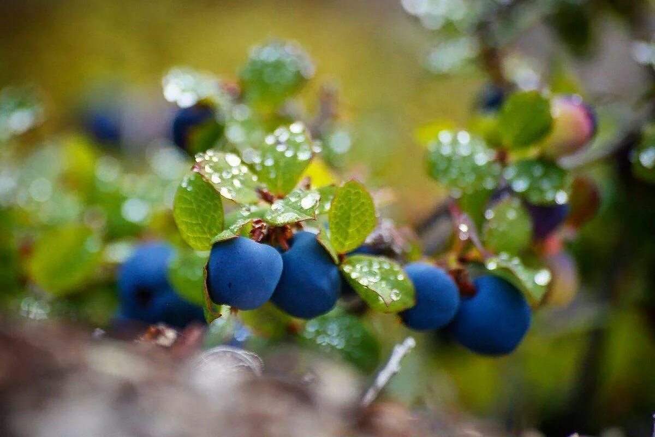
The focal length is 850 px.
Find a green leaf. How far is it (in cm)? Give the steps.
Position in the image: (343, 339)
Edge pixels: (307, 322), (379, 355)
Span in the image = √((379 − 307)² + (355 − 322)²) = 79 px
Real span ≈ 1.1 cm
Distance = focal length × real span ÷ span in the image = 850 × 1.1 ÷ 79 = 11.8 cm
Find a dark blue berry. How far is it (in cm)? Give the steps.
Position in the image: (153, 289)
Edge pixels: (131, 255), (178, 327)
Span in the image = √((178 − 131)² + (327 − 255)²) = 86 px
Real span ≈ 1.2 cm
Distance = focal length × real span ÷ span in the image = 850 × 1.2 ÷ 86 = 11.9 cm
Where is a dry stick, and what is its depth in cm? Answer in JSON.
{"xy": [388, 370], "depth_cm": 9.8}
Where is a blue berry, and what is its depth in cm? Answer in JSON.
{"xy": [307, 279], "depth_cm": 8.9}
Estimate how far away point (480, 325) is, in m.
0.098
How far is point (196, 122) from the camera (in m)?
0.120
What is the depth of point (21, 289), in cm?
13.4
